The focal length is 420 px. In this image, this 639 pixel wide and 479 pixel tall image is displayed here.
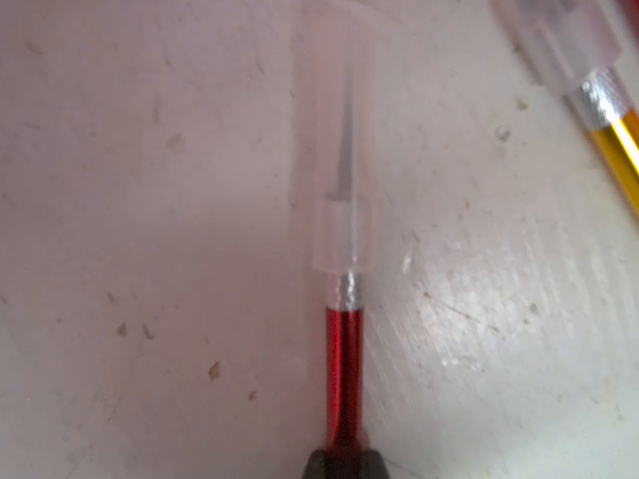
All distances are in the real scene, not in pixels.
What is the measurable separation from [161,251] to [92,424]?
40 millimetres

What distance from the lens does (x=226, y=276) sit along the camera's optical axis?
85 millimetres

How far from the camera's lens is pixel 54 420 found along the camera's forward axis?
9.2cm

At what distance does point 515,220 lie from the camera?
84 mm

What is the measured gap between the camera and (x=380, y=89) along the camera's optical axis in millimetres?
77

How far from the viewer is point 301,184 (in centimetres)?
8.1

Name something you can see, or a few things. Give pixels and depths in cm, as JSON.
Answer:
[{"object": "red carving knife", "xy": [344, 372], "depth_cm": 8.9}]

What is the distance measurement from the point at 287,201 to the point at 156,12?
0.038 metres

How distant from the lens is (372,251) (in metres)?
0.084

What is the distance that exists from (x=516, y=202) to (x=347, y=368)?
0.048 m

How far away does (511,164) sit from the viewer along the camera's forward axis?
0.081m

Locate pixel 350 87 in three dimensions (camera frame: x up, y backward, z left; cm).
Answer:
(2.6, -7.7, -0.6)

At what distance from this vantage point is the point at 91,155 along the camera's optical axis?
0.080 meters

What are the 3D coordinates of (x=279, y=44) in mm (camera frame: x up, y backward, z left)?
(33, -76, 7)
